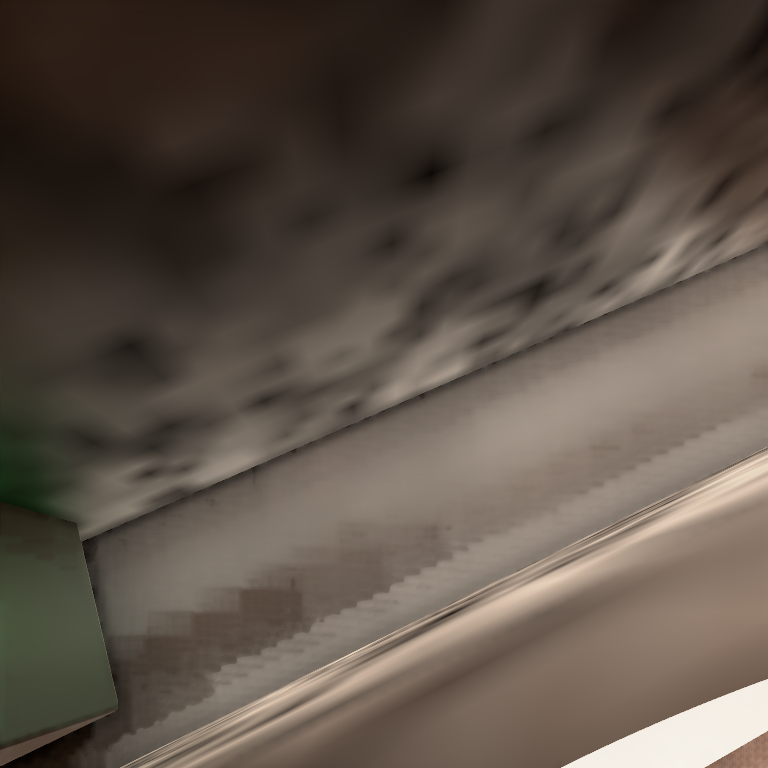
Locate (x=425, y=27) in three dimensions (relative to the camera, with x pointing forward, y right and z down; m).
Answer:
(0.109, 0.008, -0.070)

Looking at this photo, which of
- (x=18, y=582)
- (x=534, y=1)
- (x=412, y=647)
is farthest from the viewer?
(x=18, y=582)

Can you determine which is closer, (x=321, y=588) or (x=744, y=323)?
(x=321, y=588)

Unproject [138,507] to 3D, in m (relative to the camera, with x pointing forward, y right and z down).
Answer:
(0.266, -0.118, 0.059)

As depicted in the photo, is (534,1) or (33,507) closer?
(534,1)

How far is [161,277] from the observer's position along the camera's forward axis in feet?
0.45

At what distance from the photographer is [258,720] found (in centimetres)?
10.1

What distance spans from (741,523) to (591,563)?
0.04 m

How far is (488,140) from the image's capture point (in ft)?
0.48

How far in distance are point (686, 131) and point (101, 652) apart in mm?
292

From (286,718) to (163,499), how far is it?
0.22m

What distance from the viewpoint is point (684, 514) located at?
9.2 centimetres

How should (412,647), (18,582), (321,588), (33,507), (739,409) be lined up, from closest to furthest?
(412,647), (18,582), (33,507), (321,588), (739,409)

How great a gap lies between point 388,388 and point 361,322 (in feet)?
0.24

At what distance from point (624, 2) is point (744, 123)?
10.1 cm

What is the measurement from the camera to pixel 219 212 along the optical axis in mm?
128

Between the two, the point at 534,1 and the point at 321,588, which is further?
the point at 321,588

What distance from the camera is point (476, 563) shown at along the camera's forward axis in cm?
26.4

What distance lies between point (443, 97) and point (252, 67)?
0.05m

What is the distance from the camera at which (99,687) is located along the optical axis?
0.21m

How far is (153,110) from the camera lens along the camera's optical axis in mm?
100

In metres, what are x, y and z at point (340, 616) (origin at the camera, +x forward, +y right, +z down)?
(0.257, -0.020, 0.108)

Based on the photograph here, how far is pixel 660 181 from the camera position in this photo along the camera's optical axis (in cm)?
20.5
